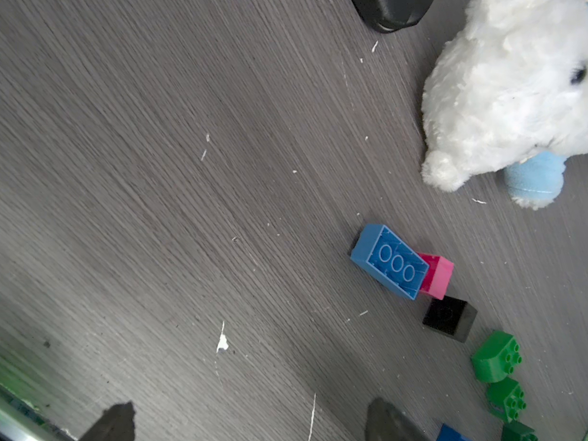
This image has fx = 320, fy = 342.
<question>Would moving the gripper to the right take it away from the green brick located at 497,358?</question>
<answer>No.</answer>
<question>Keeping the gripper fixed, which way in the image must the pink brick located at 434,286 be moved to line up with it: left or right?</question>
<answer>Left.</answer>
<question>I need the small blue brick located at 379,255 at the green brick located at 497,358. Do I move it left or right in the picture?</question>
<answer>Right.</answer>
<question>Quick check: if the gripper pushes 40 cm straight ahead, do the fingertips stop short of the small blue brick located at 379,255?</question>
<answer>No.</answer>
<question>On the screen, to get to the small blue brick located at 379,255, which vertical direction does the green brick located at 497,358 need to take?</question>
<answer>Up.</answer>
